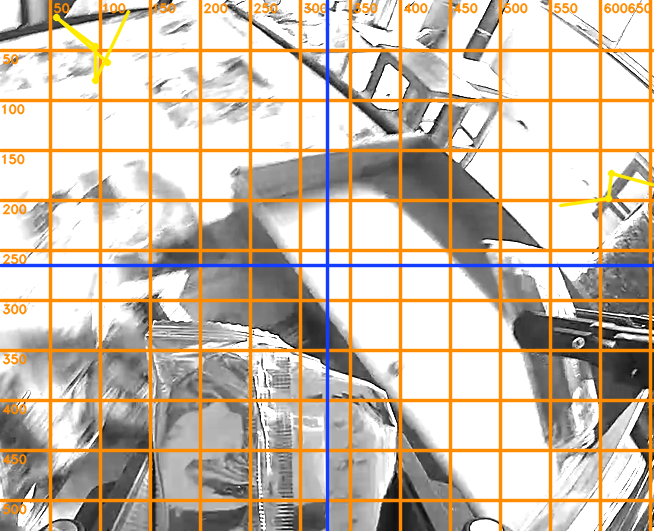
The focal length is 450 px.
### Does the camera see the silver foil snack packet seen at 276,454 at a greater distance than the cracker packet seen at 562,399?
Nope

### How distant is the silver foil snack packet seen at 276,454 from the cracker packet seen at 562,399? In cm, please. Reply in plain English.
Straight-line distance, the cracker packet seen at 562,399 to the silver foil snack packet seen at 276,454: 16.5 cm.

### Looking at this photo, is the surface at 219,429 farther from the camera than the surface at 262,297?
Nope

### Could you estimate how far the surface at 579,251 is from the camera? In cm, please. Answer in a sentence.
The range from the camera to the surface at 579,251 is 203.2 cm.

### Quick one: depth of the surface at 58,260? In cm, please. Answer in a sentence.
Seen from the camera, the surface at 58,260 lies at a depth of 24.6 cm.

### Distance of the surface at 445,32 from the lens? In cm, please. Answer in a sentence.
In camera coordinates, the surface at 445,32 has a depth of 260.8 cm.

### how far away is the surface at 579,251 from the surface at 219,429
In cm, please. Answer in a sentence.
Taking depth into account, the surface at 219,429 and the surface at 579,251 are 235.3 cm apart.

